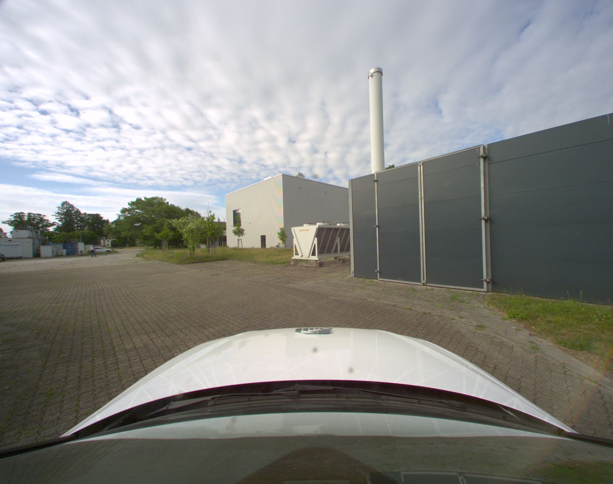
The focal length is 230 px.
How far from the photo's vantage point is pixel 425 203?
6.81 metres

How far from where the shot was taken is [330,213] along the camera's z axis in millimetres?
53737

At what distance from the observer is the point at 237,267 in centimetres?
1590

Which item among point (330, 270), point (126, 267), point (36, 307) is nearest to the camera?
point (36, 307)

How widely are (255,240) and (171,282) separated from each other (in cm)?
4175

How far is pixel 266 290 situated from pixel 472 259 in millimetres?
6149

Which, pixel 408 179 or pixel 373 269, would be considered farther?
pixel 373 269

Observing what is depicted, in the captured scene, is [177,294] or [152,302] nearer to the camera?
[152,302]

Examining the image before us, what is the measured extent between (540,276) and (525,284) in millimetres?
314

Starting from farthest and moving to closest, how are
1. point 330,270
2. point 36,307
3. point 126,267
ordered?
point 126,267, point 330,270, point 36,307

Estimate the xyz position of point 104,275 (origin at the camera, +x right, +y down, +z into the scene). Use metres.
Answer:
(-12.50, 2.07, 13.90)

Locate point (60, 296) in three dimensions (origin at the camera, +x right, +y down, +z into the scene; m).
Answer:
(-8.62, 1.92, 7.91)

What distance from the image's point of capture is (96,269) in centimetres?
1799

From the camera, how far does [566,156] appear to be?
16.0ft

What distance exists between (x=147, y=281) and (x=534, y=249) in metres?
14.3

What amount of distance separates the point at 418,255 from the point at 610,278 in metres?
3.63

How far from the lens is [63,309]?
20.2 ft

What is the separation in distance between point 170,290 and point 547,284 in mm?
11069

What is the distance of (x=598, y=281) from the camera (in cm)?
463

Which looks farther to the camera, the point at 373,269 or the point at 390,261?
the point at 373,269

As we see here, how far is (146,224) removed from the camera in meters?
68.7

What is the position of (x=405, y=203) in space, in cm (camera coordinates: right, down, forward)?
(298, -117, 720)

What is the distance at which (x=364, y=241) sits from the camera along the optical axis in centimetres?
851
